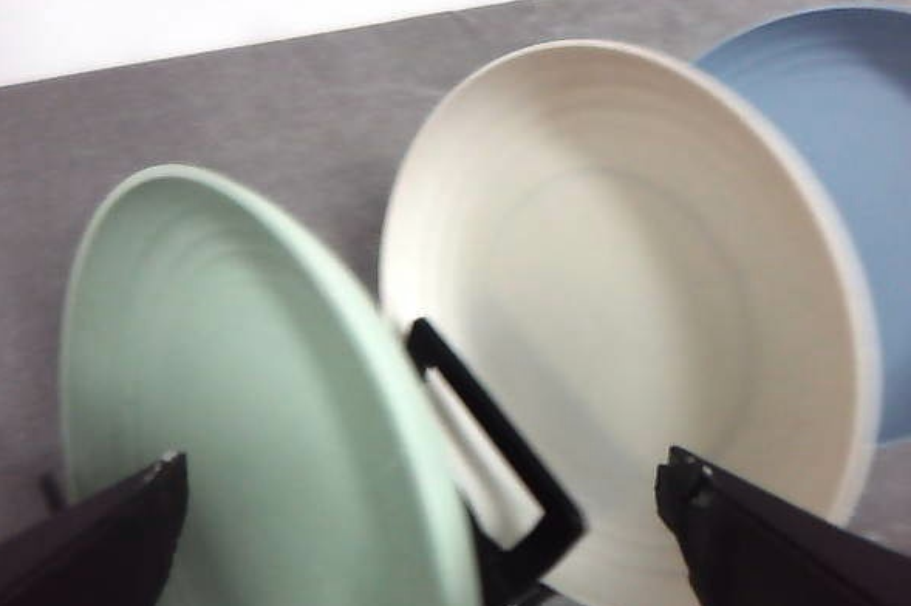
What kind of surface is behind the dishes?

There is a plain grey surface, with a white area beyond its edge.

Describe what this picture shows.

A slightly blurry close-up shows a pale green, a cream and a blue round dish standing tilted with a black rack-like frame between the green and cream ones, and two dark gripper fingers in the foreground.

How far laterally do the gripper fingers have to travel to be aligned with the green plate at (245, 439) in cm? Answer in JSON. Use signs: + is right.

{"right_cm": -5.6}

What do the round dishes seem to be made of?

Matte plastic or a similar material

